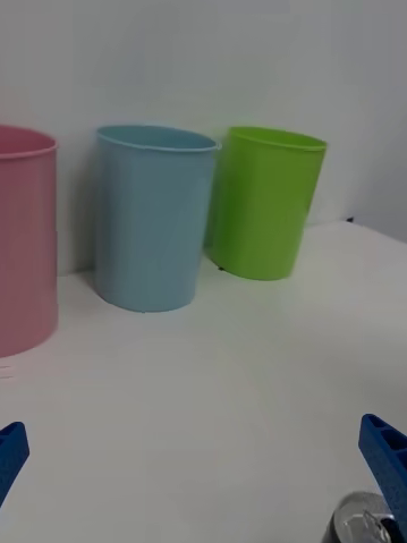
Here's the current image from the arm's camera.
Relative to the camera, pixel (x=310, y=153) is deeper than pixel (x=364, y=536) by 442 millimeters.
From the camera's viewpoint, the farther of pixel (x=388, y=171) and pixel (x=315, y=305) is pixel (x=388, y=171).
From the look of it, pixel (x=179, y=246) is 595 millimeters from the camera.
Comparing how far pixel (x=136, y=536) and pixel (x=281, y=245) are from the camera, the farther is pixel (x=281, y=245).
The distance from pixel (x=315, y=305) to pixel (x=179, y=246) is 250 millimeters.
